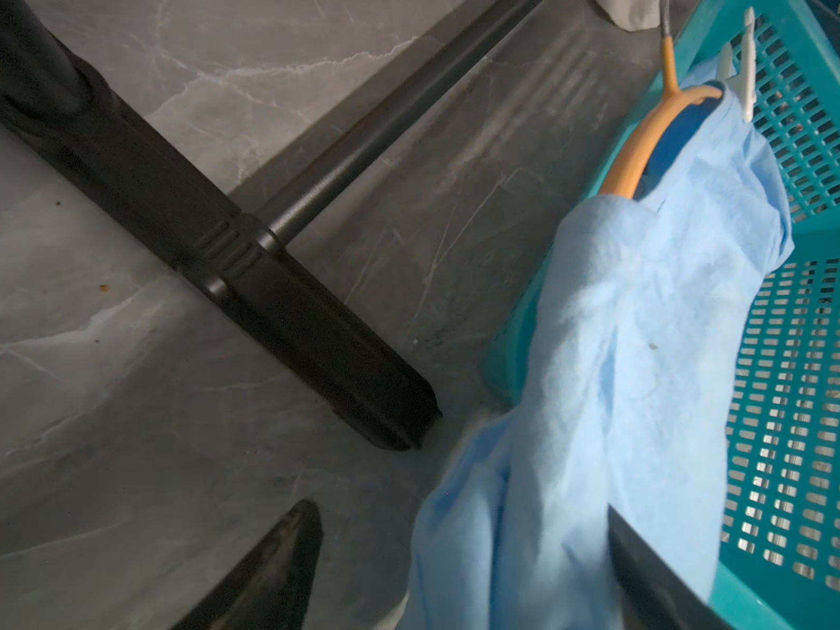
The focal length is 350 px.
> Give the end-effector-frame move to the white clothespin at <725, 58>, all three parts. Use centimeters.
right by 19.0, up by 12.9, forward by 23.7
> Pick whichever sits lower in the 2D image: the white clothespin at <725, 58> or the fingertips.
the fingertips
